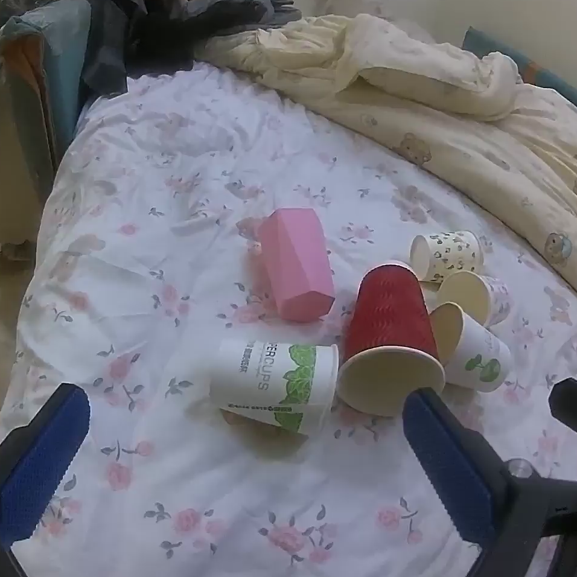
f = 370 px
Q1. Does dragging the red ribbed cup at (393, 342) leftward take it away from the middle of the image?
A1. no

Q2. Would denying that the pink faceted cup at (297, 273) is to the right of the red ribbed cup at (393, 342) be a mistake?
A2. no

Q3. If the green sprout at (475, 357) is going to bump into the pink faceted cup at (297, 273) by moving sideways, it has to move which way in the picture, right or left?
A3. left

